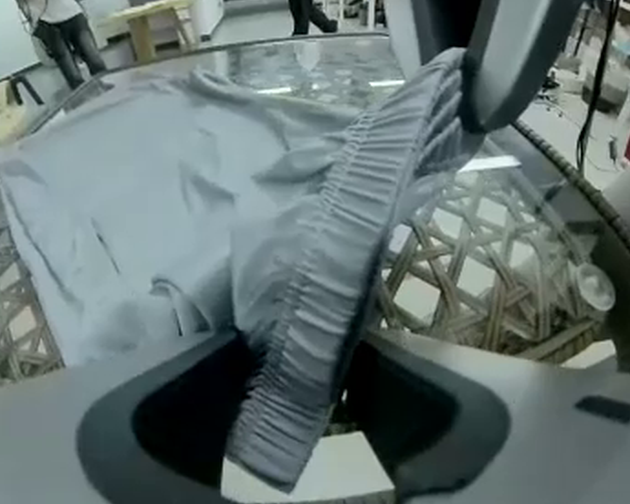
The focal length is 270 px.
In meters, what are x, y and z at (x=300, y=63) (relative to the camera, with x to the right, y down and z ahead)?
(-0.016, -0.262, 0.326)

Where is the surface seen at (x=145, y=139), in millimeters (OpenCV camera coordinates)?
(-162, -103, 218)

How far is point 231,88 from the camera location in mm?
257

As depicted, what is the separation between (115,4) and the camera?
6.763 feet

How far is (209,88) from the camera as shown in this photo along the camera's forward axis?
26.2 cm

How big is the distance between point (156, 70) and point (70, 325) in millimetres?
465

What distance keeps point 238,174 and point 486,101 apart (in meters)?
0.158

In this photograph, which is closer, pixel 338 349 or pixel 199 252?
pixel 338 349

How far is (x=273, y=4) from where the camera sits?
13.105 ft

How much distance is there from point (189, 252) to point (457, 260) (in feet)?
0.513

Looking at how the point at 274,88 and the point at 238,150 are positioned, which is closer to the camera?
the point at 238,150

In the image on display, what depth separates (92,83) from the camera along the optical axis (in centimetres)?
36.4

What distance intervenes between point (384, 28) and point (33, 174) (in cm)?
403.5

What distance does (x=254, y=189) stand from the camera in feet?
0.546

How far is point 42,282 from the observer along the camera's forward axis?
5.00 inches

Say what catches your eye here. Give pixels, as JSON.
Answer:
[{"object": "elastic waistband", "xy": [325, 263]}]

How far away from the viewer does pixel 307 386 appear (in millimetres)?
87
